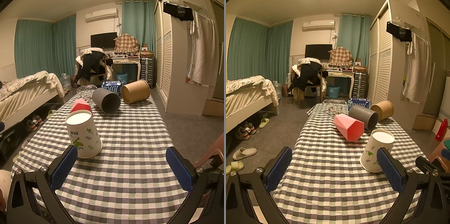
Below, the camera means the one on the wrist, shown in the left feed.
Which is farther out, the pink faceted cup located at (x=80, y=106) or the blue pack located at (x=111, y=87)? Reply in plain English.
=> Of the pink faceted cup located at (x=80, y=106) and the blue pack located at (x=111, y=87), the one farther from the camera is the blue pack.
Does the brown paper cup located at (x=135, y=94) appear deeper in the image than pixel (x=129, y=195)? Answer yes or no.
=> Yes.
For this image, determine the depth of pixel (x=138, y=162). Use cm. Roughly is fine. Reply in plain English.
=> The distance from the camera to pixel (x=138, y=162) is 18 cm.
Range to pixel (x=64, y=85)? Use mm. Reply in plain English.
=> The z-distance from the camera to pixel (x=64, y=85) is 2549 mm.
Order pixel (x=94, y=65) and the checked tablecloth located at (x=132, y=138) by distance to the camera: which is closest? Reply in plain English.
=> Of the checked tablecloth located at (x=132, y=138) and pixel (x=94, y=65), the one nearer the lens is the checked tablecloth located at (x=132, y=138).
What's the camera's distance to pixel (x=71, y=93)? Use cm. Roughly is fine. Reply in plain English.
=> From the viewpoint of this photo, pixel (x=71, y=93) is 237 cm away.
